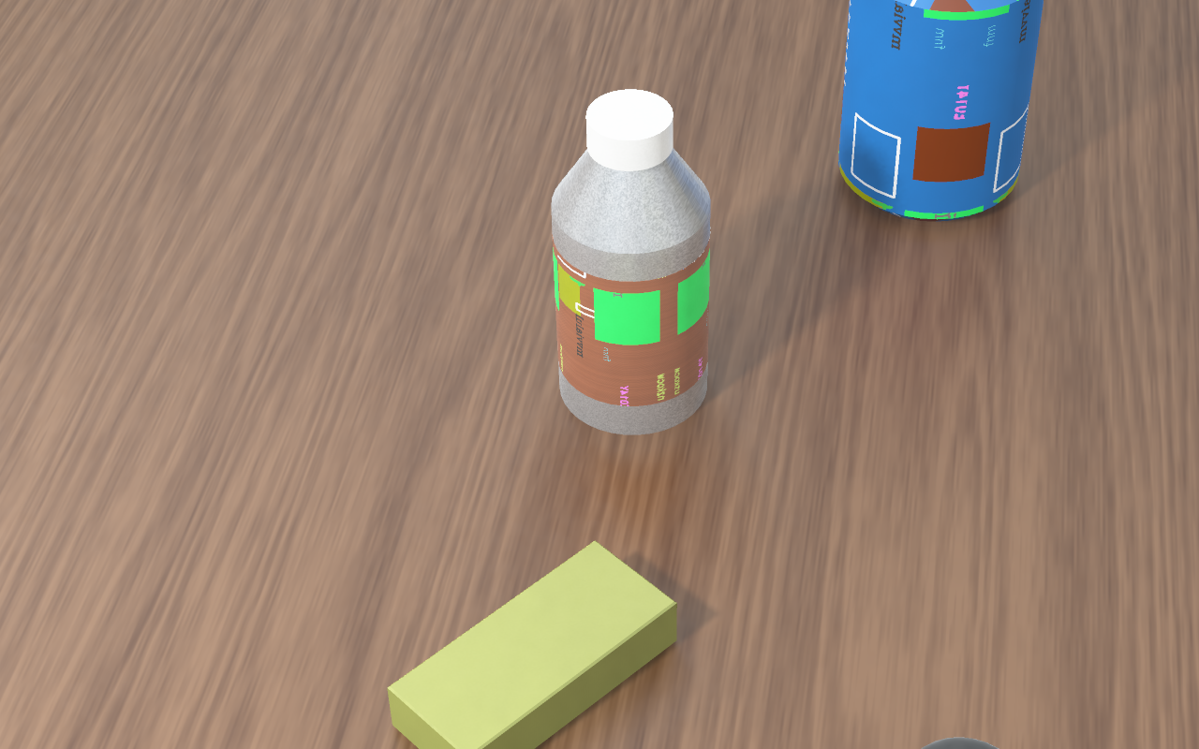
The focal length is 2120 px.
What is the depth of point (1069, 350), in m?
0.82
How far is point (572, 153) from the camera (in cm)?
92.4
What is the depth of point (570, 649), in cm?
69.2
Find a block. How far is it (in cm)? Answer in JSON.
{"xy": [537, 658], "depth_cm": 68.9}
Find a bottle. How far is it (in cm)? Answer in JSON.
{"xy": [631, 271], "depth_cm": 74.0}
